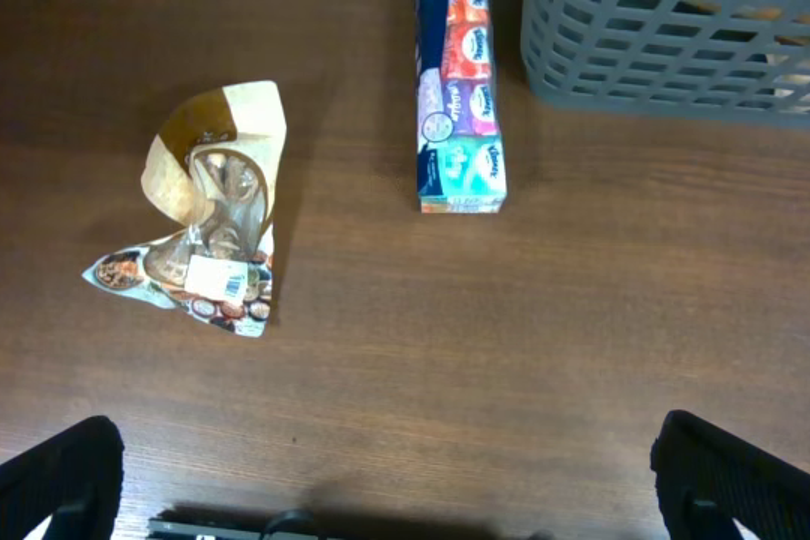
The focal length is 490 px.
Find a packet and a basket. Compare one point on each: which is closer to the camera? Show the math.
Packet: pixel (197, 272), depth ≈ 39.8 cm
Basket: pixel (777, 62), depth ≈ 34.9 cm
Depths: 34.9 < 39.8
Closer: basket
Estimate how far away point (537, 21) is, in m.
0.367
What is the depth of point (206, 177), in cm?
40.9
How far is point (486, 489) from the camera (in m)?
0.402
